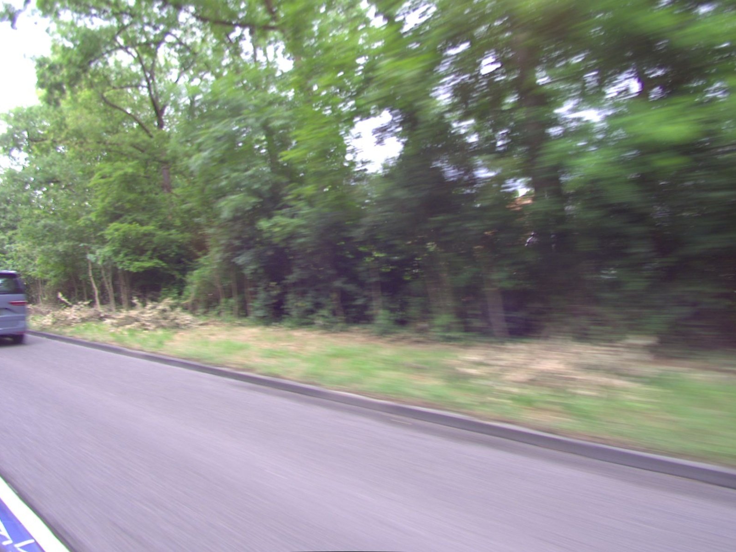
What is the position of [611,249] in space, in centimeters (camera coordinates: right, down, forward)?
(365, -39, 702)

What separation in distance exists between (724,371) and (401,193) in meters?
4.77

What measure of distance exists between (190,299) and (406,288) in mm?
9542

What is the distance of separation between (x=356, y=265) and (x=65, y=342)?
307 inches

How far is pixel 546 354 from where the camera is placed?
6844 millimetres

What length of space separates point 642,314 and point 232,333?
8605 mm

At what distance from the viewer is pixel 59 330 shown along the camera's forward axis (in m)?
12.9

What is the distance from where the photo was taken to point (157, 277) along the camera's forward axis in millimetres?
19791

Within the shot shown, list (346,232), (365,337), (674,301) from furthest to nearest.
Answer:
(346,232) → (365,337) → (674,301)

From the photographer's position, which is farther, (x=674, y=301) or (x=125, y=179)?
(x=125, y=179)

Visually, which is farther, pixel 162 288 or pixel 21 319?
pixel 162 288

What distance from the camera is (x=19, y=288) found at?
33.8 ft

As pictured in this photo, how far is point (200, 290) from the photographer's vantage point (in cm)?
1604

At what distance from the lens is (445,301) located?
8738 mm

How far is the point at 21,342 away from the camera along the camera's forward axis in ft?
33.2

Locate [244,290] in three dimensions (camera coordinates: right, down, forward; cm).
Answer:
(-416, 49, 1527)

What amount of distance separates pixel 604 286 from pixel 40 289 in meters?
11.6

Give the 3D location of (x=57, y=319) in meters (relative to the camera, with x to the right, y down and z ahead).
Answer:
(-9.68, 1.33, 13.96)

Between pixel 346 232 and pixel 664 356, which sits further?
pixel 346 232

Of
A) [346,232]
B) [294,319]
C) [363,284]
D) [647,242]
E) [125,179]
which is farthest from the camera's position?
[125,179]

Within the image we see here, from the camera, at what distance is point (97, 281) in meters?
19.9

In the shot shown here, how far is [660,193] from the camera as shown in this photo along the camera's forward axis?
7.07m

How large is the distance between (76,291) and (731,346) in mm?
25149
